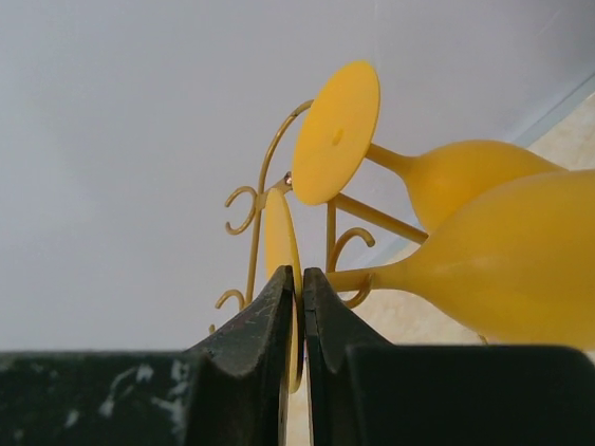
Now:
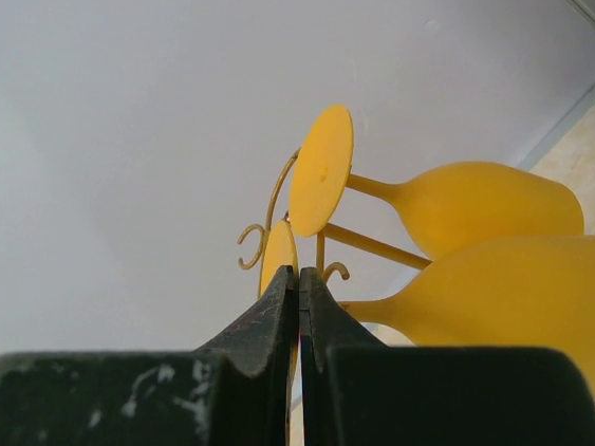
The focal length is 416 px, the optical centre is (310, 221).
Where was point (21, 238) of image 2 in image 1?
out of view
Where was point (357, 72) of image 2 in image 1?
[379, 9]
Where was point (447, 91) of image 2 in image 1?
[471, 42]
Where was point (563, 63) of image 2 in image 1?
out of view
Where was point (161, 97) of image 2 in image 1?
[152, 14]
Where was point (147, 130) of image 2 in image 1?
[134, 52]
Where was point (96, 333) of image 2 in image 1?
[65, 274]
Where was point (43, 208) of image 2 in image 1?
[7, 133]
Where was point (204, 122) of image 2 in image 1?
[201, 49]
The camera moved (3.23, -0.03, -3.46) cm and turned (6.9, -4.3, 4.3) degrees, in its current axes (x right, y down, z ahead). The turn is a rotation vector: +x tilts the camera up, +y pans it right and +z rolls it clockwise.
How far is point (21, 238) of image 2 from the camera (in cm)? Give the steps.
In image 1: out of view, so can't triangulate
Depth by eye ~ 51.2 cm
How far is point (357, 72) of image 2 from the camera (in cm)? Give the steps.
In image 1: (379, 9)
Lens distortion: small
Without the rotation = (379, 9) rotated by (-6.9, 4.3, -4.3) degrees = (393, 61)
Shift in x = 393 - 357 = 36 px
Pixels from centre = 393 - 310 = 83 px
Depth = (focal length * move right - pixels from centre * move ahead) / shift = (416 * 3.23 - 83 * (-3.46)) / 36 = (1343.68 - (-287.18)) / 36 = 1630.86 / 36 = 45.3 cm
